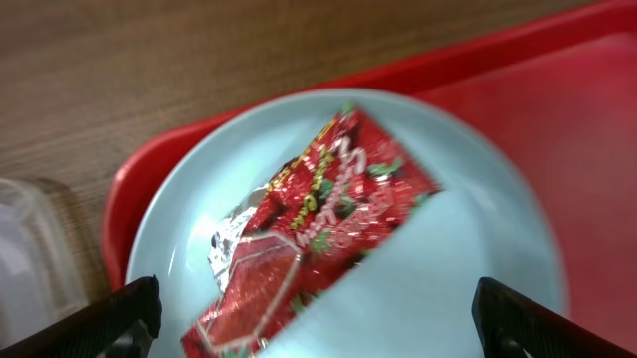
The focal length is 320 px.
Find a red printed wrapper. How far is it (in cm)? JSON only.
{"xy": [341, 195], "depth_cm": 14.0}
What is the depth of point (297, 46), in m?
0.159
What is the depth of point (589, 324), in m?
0.157
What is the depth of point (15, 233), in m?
0.148
